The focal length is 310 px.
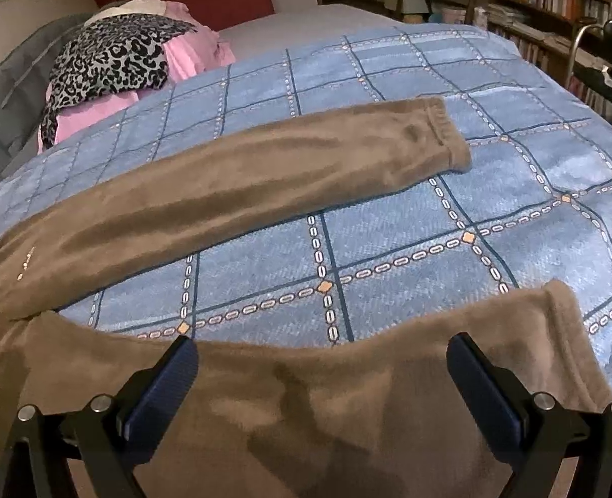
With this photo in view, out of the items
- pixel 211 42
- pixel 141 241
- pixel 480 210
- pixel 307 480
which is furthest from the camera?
pixel 211 42

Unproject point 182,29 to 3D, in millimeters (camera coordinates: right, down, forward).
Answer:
(-522, -900, 966)

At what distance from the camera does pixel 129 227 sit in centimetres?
33.3

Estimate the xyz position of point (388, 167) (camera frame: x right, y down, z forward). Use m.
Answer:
(0.084, -0.084, 0.301)

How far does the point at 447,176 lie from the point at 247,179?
217 mm

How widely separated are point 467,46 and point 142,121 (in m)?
0.698

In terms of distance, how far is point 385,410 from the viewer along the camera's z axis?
0.507 feet

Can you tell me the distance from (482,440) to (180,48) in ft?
3.952

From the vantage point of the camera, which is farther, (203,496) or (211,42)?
(211,42)

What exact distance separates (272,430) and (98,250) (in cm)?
30.9

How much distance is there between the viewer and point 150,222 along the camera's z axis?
331 mm

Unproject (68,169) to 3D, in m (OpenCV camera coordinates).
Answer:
(-0.534, -0.176, 0.523)

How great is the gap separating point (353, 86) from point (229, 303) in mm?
402

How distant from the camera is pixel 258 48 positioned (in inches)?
53.46

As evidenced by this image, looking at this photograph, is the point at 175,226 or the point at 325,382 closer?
the point at 325,382

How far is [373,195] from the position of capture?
0.970 feet

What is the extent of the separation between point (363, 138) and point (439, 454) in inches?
12.76

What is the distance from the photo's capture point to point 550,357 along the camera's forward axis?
0.461 ft

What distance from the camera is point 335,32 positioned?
4.318 feet

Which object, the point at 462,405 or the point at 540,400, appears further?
the point at 462,405

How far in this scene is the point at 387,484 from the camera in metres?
0.130

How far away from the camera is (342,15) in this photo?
5.248 ft

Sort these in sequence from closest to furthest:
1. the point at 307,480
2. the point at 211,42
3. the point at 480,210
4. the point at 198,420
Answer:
the point at 307,480 → the point at 198,420 → the point at 480,210 → the point at 211,42
